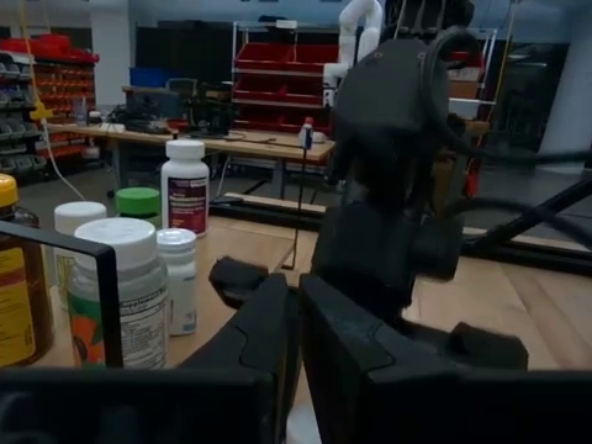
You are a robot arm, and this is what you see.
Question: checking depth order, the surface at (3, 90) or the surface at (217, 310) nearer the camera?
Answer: surface at (217, 310)

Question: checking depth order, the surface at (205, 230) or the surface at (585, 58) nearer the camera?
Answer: surface at (205, 230)

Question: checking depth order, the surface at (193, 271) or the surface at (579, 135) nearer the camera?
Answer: surface at (193, 271)

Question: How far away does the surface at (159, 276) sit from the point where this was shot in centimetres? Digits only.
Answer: 24.9

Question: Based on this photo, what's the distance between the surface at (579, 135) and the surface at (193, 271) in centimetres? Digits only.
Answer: 531.2

